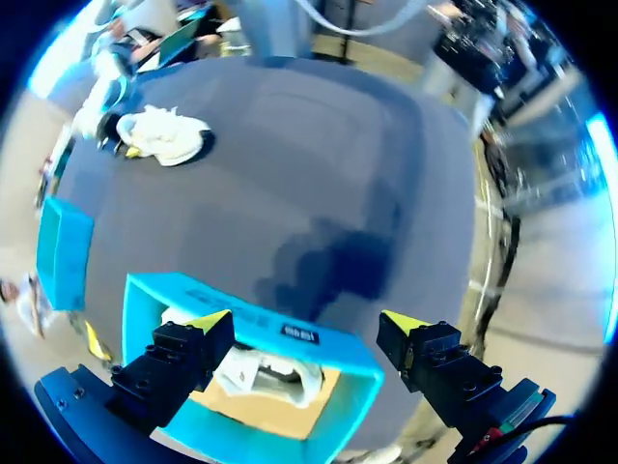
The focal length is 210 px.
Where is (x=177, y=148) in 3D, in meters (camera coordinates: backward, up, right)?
(-0.330, 0.181, -0.268)

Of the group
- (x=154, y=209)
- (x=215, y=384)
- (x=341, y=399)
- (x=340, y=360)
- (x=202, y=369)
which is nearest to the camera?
(x=202, y=369)

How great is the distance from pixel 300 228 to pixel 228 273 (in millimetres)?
154

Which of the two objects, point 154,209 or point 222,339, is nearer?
point 222,339

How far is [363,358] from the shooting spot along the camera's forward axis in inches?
8.99

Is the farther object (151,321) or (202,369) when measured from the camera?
(151,321)

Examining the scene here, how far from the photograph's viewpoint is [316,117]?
1.291ft

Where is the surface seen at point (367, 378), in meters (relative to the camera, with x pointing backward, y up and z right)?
(-0.219, -0.191, 0.081)

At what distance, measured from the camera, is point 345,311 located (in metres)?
0.339

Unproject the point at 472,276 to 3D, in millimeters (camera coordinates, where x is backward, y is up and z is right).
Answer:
(-1107, -295, 1201)

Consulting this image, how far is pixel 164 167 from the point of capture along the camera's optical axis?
0.377m

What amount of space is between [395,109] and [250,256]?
1.561ft

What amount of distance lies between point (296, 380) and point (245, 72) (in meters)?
0.729

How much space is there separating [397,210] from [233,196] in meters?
0.316

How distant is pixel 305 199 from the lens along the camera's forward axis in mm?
367

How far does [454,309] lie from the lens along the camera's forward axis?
0.339 metres

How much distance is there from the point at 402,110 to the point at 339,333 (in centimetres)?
52.3

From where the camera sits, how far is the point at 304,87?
0.407 meters

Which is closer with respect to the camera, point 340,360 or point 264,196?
point 340,360

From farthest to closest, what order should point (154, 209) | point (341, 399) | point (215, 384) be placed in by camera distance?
point (154, 209)
point (215, 384)
point (341, 399)

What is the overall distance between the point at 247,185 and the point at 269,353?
29.3 cm

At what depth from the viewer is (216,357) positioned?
0.080 m

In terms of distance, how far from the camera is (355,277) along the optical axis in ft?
1.141
